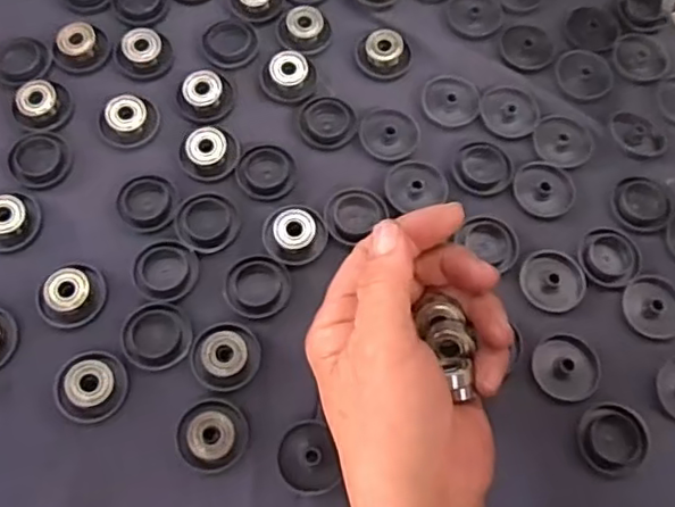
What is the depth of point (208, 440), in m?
0.33
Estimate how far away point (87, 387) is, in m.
0.33
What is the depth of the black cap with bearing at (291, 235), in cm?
37.2
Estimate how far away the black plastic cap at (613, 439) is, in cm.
34.3
